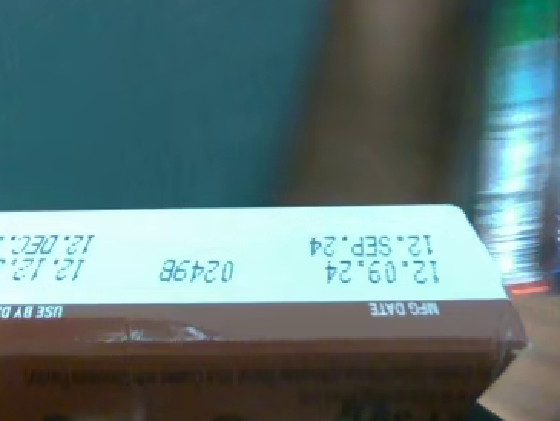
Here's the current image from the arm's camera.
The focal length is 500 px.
Query: What distance is the spot at pixel 368,34 from the camera at?
Result: 21.5 cm
Query: From the camera, how far is the spot at pixel 2,22?
Result: 18.3 cm
Query: Is the spot at pixel 456,191 set back farther from the camera than the spot at pixel 272,88?
Result: yes
Query: Which is closest to the camera between the spot at pixel 416,185 and the spot at pixel 548,2?
Result: the spot at pixel 548,2
Query: What's the depth to the spot at pixel 517,159?
Result: 19.8 cm
Query: Judging from the image, how far is the spot at pixel 416,185 from the spot at pixel 548,2?
Result: 8.1 cm
Query: Kindly provide the distance between the spot at pixel 368,34 and the spot at pixel 2,22.
Result: 14.8 cm
